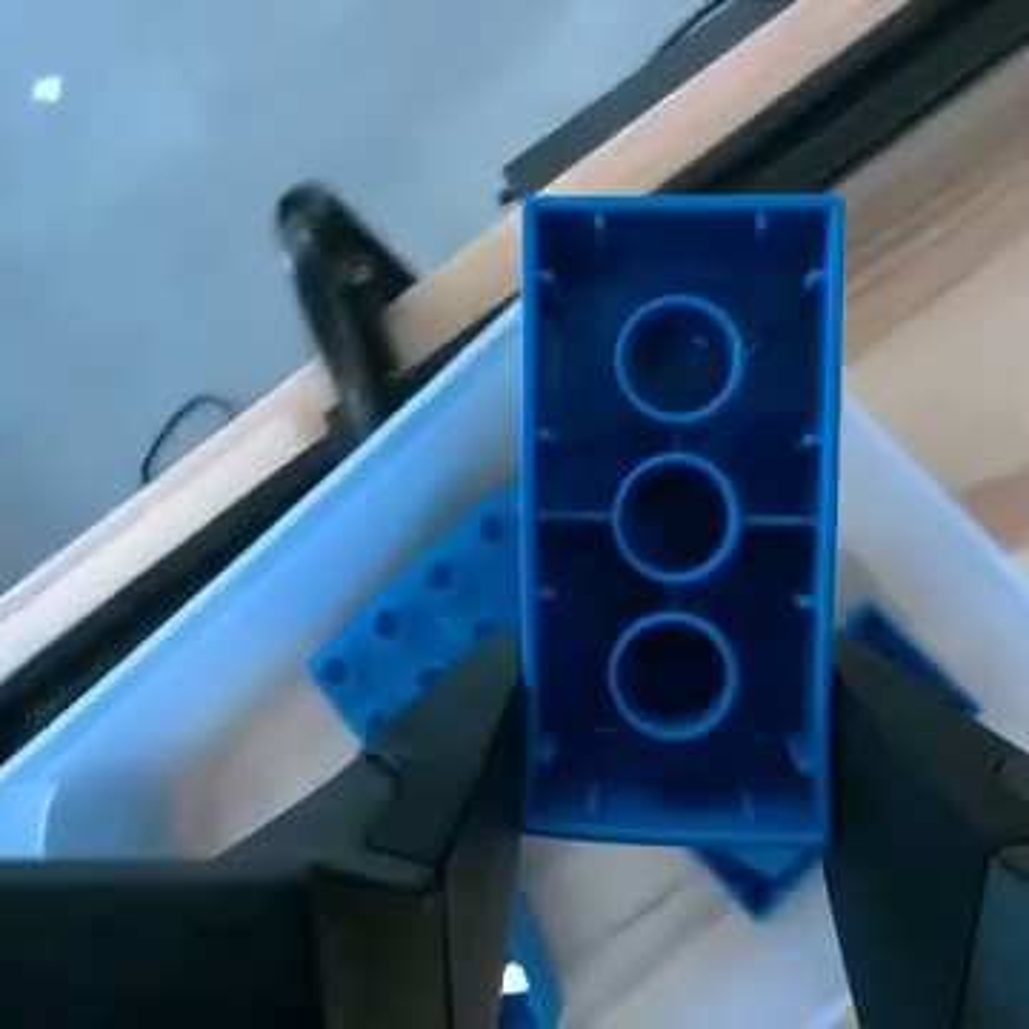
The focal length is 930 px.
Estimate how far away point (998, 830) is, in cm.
6.4
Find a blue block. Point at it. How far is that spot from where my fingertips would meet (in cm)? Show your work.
Where the fingertips would meet: at (663, 686), depth ≈ 11.0 cm
Blue block: at (681, 287), depth ≈ 9.6 cm
Forward = object depth - fingertip depth = 9.6 - 11.0 = -1.4 cm
Right of the fingertips ≈ 0.1 cm
Down from the fingertips ≈ -4.4 cm
Distance = √(forward² + right² + down²) = √((-1.4)² + 0.1² + (-4.4)²) = 4.6 cm
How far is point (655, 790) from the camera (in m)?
0.095
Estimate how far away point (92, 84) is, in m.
1.338
